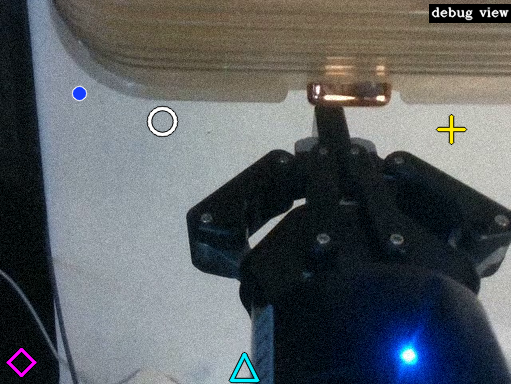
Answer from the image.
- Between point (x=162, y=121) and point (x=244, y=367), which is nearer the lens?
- Point (x=162, y=121).
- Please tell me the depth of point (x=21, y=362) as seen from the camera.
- 32 inches.
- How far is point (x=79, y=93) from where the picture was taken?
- 20 inches.
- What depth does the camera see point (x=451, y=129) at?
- 21 inches.
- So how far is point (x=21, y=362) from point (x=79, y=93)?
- 21 inches.
